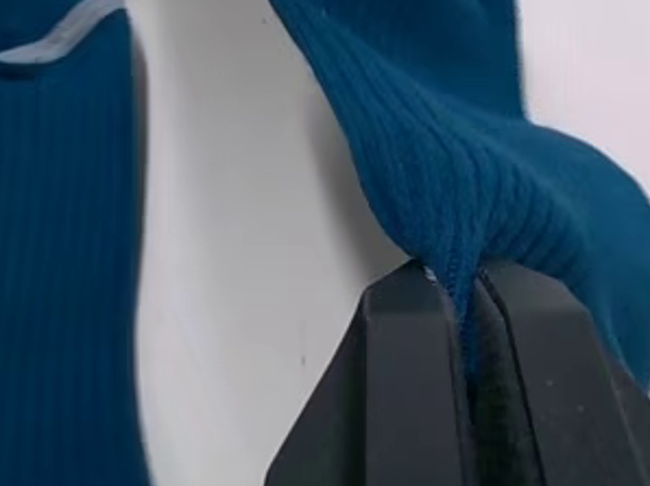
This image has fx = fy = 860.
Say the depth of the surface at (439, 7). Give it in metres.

0.181 m

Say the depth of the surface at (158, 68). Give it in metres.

0.223 m

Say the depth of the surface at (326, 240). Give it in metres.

0.197 m

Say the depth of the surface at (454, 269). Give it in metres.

0.094 m

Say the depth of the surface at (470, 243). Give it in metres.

0.098 m

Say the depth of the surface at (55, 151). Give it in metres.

0.201 m

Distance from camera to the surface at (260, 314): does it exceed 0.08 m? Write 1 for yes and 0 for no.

1

